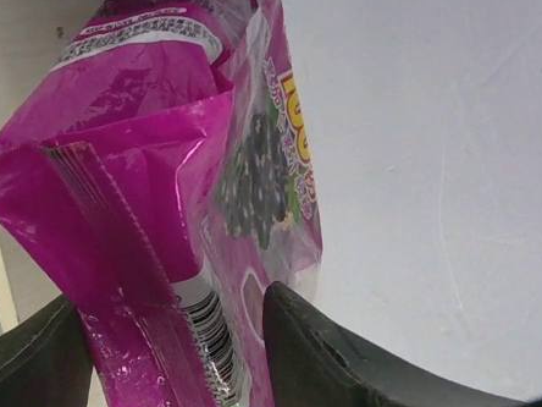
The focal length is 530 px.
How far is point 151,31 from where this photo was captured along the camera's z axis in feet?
0.409

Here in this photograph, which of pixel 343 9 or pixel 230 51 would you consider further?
pixel 343 9

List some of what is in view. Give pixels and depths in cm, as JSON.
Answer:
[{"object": "magenta grape bag", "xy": [149, 161], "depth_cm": 9.4}]

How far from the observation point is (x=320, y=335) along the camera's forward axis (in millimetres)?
102

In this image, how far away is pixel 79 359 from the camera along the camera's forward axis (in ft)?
0.378

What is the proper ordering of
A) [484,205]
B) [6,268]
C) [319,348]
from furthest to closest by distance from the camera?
[484,205] > [6,268] > [319,348]

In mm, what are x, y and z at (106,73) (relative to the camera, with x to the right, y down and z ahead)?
(-36, -29, 114)

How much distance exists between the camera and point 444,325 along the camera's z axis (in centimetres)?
45.4

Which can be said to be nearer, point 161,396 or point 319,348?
point 319,348

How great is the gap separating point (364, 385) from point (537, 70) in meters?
0.341

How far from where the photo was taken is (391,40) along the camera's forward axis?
40.0cm

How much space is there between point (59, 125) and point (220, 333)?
5.6cm

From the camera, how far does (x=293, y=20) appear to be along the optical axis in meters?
0.433

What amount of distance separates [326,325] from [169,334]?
34 mm

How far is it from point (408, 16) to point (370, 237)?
17.4 cm

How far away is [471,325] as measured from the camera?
44.2 centimetres

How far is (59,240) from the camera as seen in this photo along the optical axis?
0.338 ft

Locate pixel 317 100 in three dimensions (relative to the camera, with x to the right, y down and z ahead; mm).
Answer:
(36, -83, 445)
